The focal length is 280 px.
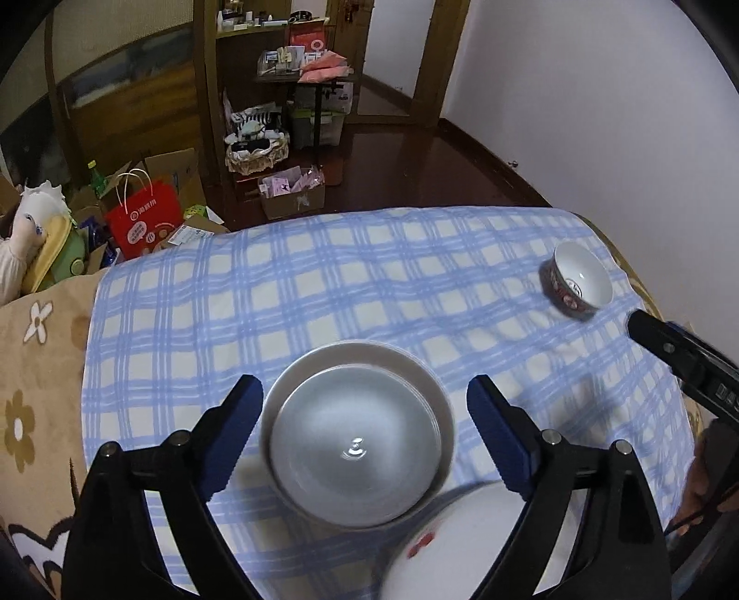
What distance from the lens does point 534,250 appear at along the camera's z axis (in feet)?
1.24

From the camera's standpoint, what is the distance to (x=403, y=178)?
1.32m

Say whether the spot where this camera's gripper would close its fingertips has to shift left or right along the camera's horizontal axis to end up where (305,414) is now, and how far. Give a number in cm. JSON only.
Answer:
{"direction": "left", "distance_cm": 4.1}

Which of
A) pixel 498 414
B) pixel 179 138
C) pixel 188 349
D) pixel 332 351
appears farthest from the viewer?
pixel 179 138

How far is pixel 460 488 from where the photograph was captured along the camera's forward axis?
0.644 feet

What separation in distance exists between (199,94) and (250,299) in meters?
1.02

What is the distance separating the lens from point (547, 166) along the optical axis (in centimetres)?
118.2

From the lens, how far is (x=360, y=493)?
0.16 metres

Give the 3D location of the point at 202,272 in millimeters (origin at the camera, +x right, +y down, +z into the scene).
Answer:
(-189, -32, 291)

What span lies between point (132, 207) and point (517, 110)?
73.58 inches

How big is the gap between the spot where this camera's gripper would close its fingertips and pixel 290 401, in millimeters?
79

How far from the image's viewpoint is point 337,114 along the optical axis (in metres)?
1.21

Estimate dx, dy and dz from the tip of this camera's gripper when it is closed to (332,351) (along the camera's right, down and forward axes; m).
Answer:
(-0.023, 0.001, 0.067)

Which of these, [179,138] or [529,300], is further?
[179,138]

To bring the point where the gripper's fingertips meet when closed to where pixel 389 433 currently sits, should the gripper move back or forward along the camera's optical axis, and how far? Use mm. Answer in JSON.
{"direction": "forward", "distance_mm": 49}

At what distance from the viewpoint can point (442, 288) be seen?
323mm

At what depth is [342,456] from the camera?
0.17 metres

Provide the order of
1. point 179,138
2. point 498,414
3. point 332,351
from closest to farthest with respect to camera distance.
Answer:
point 498,414
point 332,351
point 179,138

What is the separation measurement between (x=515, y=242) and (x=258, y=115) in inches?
44.07

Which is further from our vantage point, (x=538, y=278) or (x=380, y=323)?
(x=538, y=278)

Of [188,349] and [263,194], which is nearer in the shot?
[188,349]

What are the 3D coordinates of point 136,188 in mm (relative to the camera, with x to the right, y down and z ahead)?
(-715, -349, 616)

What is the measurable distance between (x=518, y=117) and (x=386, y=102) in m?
0.94

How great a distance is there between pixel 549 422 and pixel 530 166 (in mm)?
1572

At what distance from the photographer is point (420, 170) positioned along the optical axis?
141.4cm

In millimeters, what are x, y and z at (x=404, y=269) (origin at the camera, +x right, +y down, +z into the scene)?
(46, -36, 333)

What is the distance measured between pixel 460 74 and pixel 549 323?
2.07 m
